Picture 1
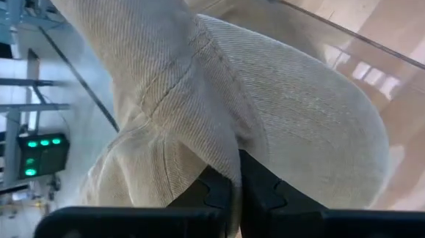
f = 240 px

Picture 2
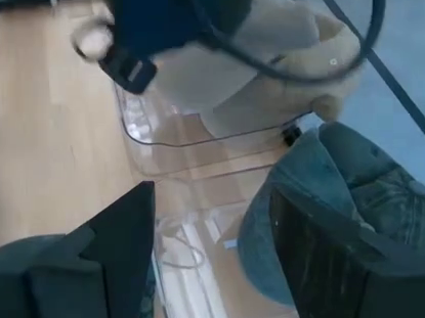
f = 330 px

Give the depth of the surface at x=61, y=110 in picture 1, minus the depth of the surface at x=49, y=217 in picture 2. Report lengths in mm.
2522 mm.
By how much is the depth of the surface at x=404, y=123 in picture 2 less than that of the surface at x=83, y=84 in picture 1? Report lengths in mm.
812 mm.
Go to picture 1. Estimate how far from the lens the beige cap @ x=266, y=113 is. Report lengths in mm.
Roughly 122 mm.
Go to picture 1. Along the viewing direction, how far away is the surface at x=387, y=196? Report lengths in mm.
Roughly 224 mm.
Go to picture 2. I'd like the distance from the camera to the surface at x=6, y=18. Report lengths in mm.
Roughly 565 mm.
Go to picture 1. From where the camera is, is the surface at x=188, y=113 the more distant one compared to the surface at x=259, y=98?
No.
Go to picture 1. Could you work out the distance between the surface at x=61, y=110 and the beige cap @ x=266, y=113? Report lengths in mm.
Roughly 3413 mm.
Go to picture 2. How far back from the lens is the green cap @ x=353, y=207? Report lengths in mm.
Roughly 331 mm.
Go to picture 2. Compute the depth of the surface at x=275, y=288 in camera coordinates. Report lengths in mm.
Roughly 401 mm.
